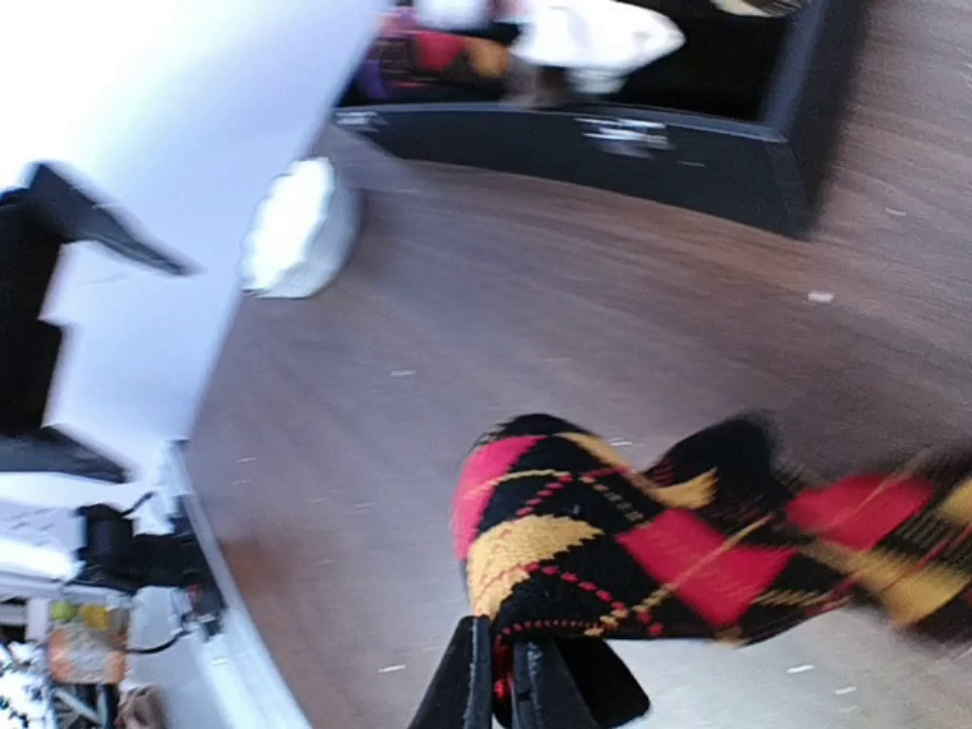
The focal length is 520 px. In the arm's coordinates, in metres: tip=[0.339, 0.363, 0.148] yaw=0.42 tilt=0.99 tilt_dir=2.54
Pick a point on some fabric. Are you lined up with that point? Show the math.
Fabric: pixel (892, 542)
Going straight down, the gripper lands at: (703, 584)
Gap right in the picture ≈ 0.078 m
Gap up in the picture ≈ 0.007 m
Picture right, in the arm's axes = (cos(yaw), sin(yaw)) = (cos(0.42), sin(0.42)) = (0.913, 0.408)
Picture up, in the arm's axes = (-sin(yaw), cos(yaw)) = (-0.408, 0.913)
Move = gap right · picture right + gap up · picture up = 0.078 · (0.913, 0.408) + 0.007 · (-0.408, 0.913) = (0.068, 0.038) m
New position = tip + move = (0.339, 0.363) + (0.068, 0.038) = (0.407, 0.401) m
Length of the move = √(0.068² + 0.038²) = 0.078 m
Lined up (within 0.02 m)? 0.078 ≥ 0.02, so no
